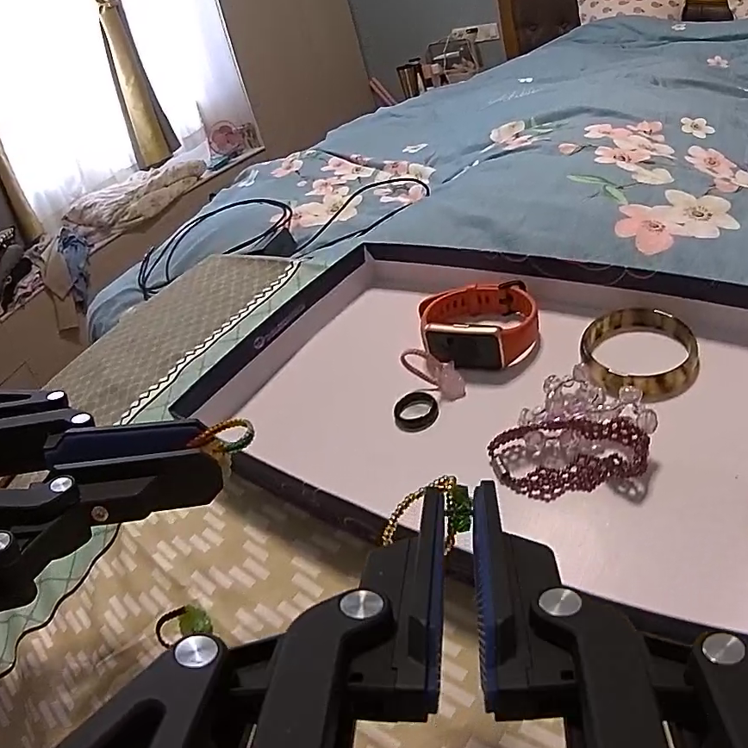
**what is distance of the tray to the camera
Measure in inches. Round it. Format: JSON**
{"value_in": 12}

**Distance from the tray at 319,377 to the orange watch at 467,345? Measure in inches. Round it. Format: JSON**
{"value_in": 4}

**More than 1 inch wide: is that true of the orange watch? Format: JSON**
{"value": true}

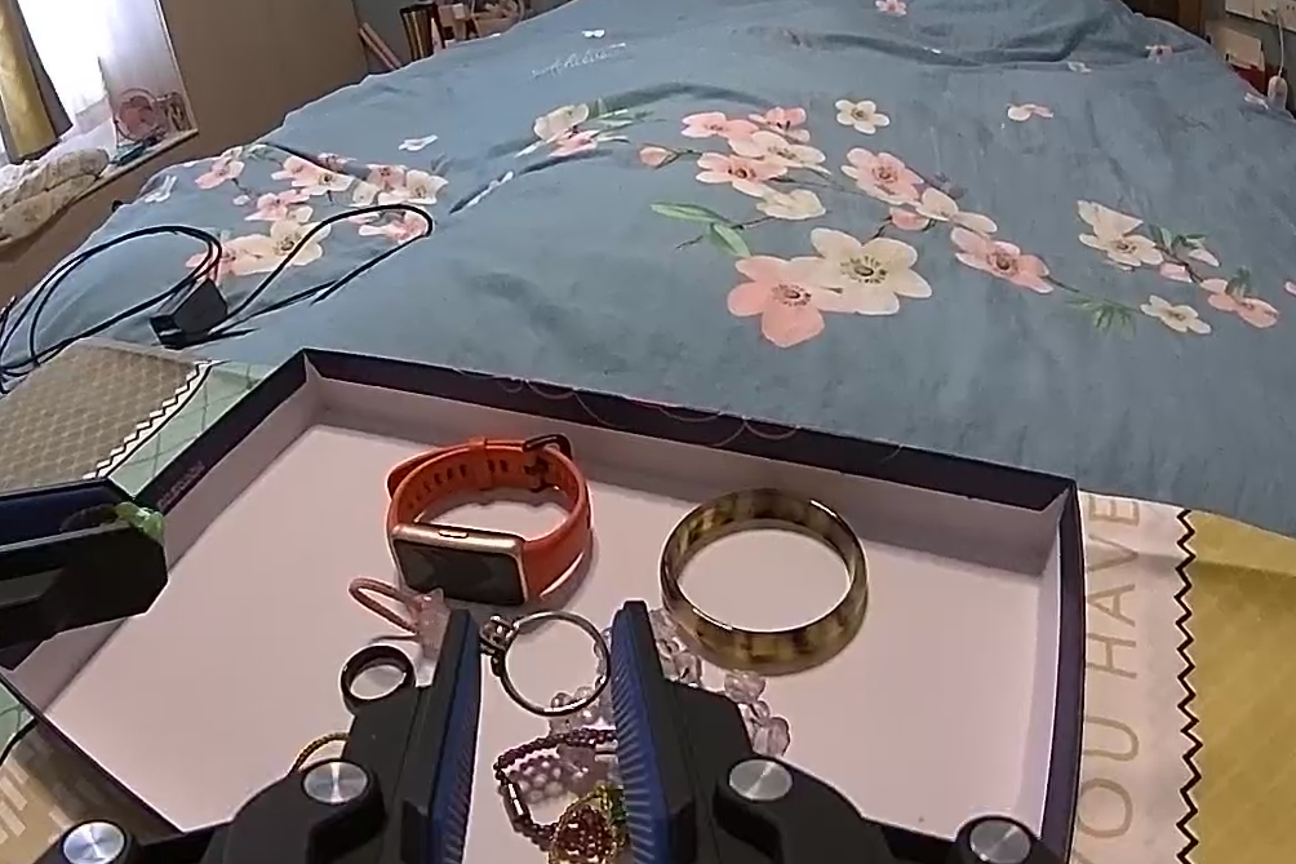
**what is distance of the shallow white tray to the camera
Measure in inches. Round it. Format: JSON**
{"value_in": 7}

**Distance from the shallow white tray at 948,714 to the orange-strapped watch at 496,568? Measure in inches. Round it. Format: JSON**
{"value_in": 5}

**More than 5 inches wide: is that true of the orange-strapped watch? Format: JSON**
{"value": false}

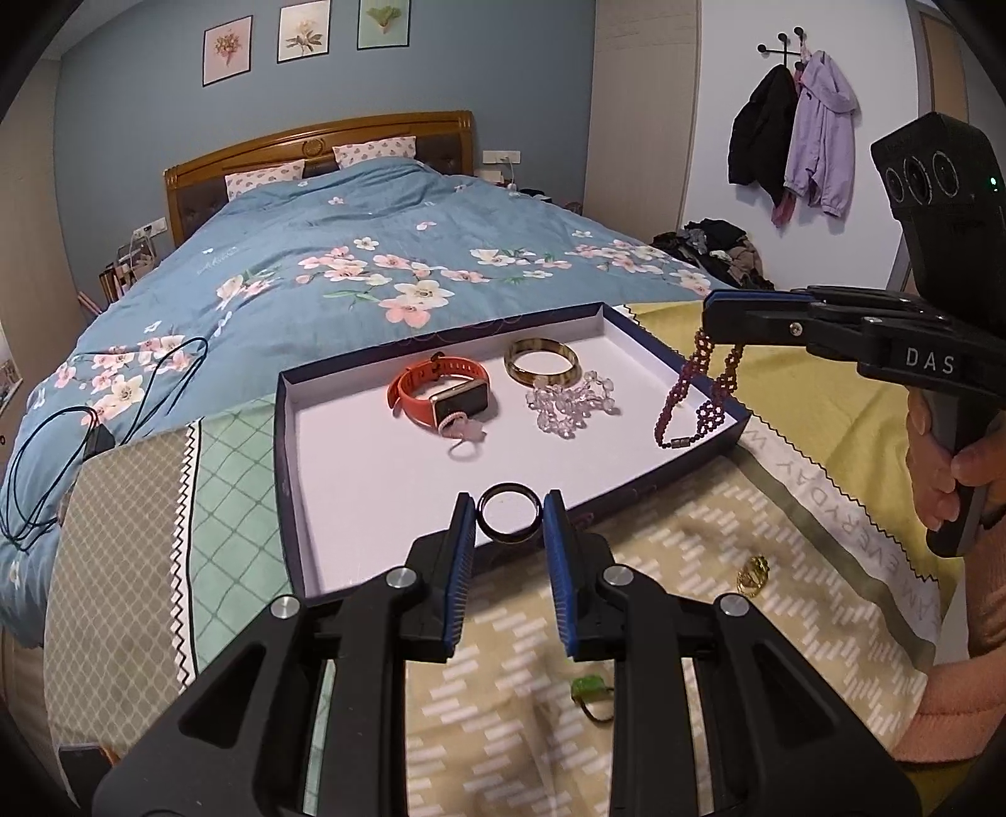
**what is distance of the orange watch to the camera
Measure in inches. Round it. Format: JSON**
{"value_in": 10}

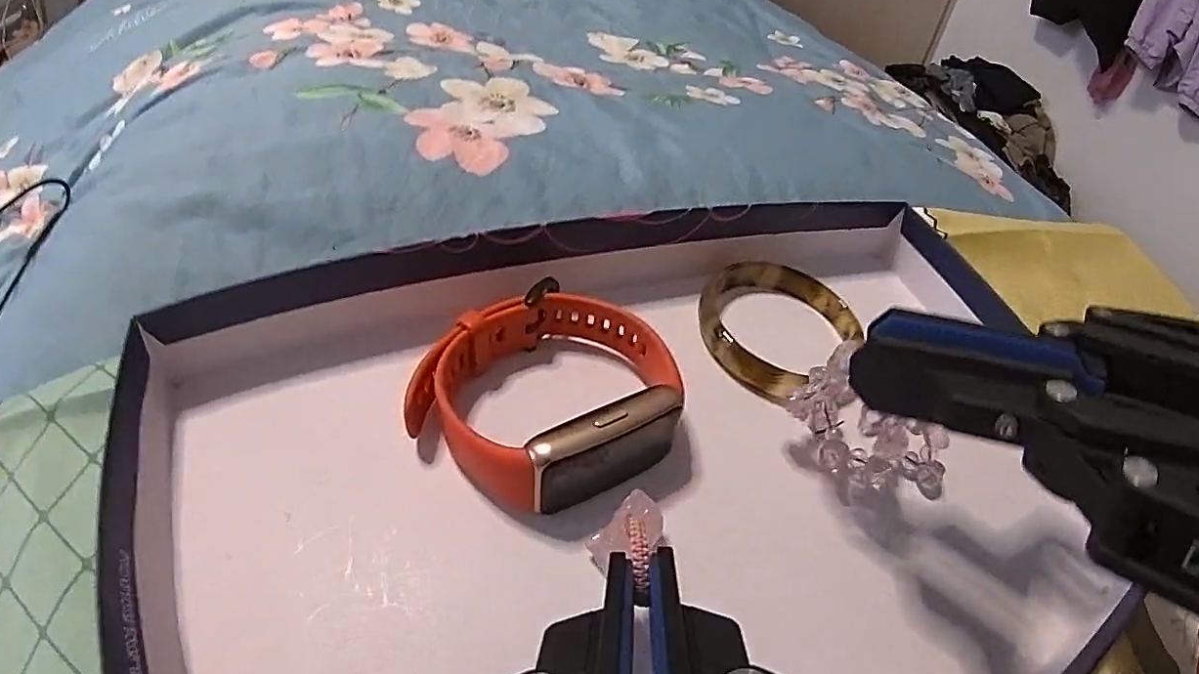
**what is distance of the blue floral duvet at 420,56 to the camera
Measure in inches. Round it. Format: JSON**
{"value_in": 17}

